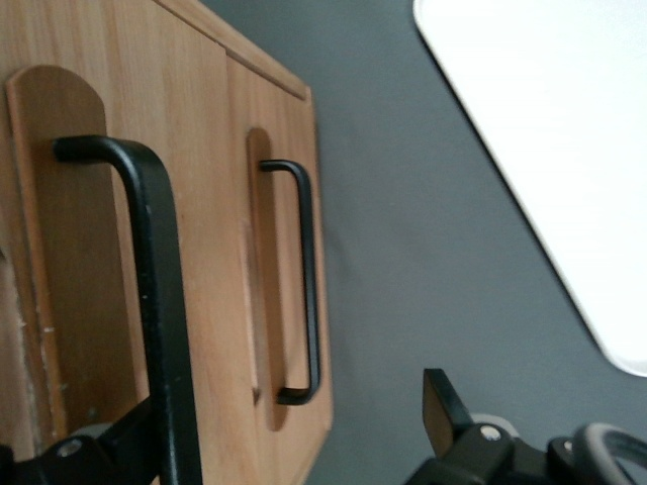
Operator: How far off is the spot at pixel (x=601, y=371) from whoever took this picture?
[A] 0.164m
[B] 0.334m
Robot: [B]
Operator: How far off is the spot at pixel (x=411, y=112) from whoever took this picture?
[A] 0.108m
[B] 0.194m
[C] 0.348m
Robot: [C]
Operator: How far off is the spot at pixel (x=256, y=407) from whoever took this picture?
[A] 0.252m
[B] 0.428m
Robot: [A]
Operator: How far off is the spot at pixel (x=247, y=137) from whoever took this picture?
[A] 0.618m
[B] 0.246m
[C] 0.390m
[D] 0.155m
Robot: [B]
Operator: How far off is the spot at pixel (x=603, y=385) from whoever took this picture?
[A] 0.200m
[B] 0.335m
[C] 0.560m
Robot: [B]
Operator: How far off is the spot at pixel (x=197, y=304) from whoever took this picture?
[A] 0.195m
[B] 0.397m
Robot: [A]
